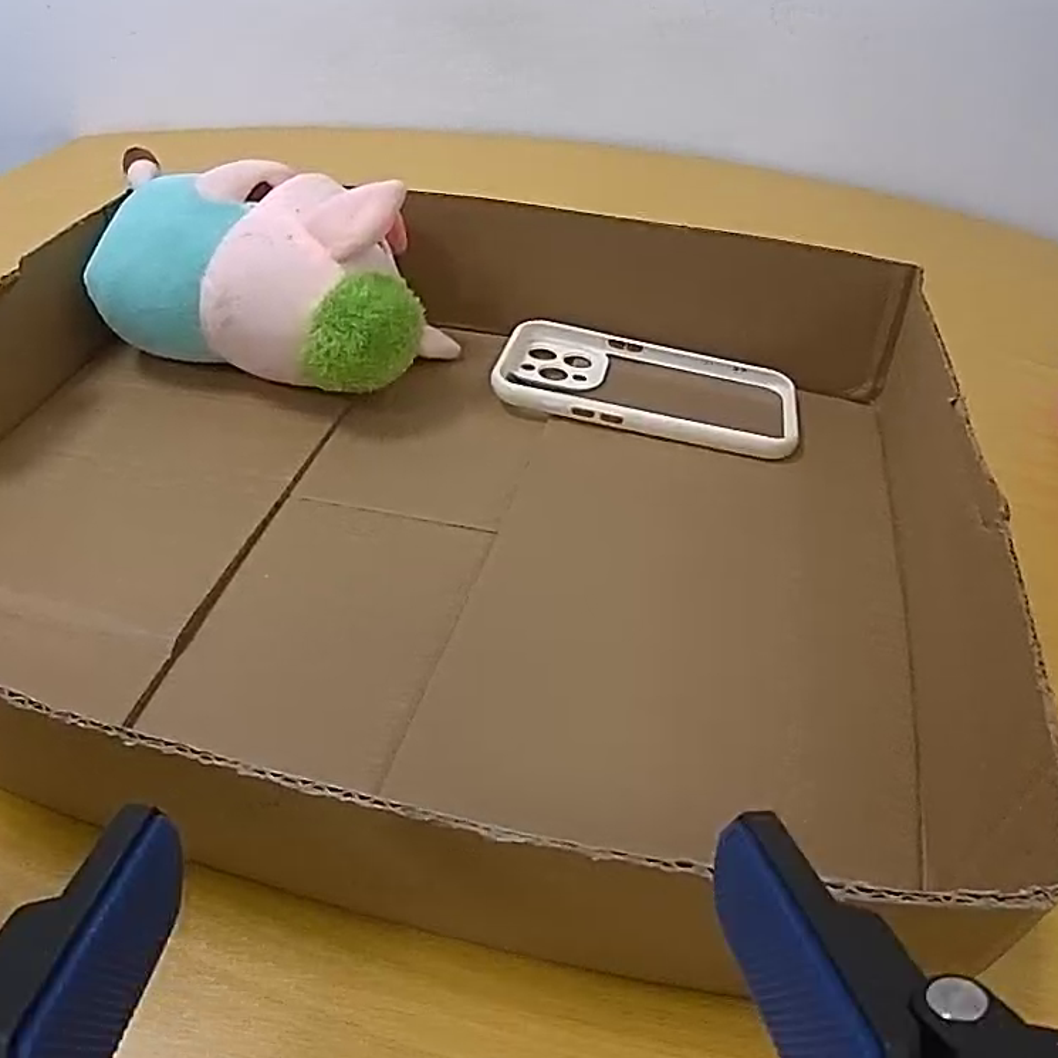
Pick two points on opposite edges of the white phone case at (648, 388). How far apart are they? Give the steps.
Actual size ≈ 15.0 cm
Opposite edges: (499, 358), (797, 419)
Size in the image = √((797 − 499)² + (419 − 358)²) = 304 px
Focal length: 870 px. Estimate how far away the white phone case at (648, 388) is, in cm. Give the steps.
Depth = focal length × actual size / size in the image = 870 × 15.0 / 304 = 42.9 cm
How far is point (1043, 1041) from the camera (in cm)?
6.3
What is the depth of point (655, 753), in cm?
26.3
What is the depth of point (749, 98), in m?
0.774
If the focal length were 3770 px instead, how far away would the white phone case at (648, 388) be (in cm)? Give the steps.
Depth = focal length × actual size / size in the image = 3770 × 15.0 / 304 = 186.0 cm
